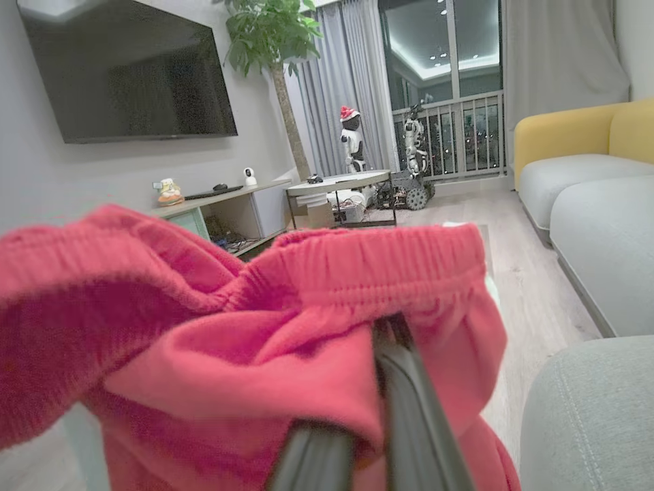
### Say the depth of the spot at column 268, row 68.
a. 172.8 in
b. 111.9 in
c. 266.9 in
b.

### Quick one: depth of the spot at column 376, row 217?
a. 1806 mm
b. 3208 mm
b.

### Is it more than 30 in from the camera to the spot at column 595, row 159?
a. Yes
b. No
a.

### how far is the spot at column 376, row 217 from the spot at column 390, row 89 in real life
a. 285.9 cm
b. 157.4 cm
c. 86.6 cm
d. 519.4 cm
b.

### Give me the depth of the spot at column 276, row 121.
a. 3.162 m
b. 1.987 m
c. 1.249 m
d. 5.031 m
a.

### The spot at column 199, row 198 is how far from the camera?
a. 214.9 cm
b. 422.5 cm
a.

